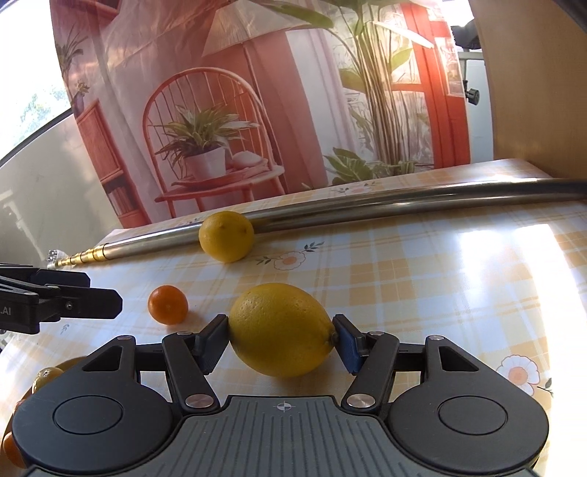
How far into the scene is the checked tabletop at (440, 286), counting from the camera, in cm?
Approximately 18 centimeters.
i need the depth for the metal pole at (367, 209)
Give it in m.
0.27 meters.
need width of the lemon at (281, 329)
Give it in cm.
Somewhere near 5 centimeters.
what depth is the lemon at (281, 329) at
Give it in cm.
12 centimeters, roughly.
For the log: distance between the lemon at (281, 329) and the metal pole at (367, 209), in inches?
It comes to 8 inches.
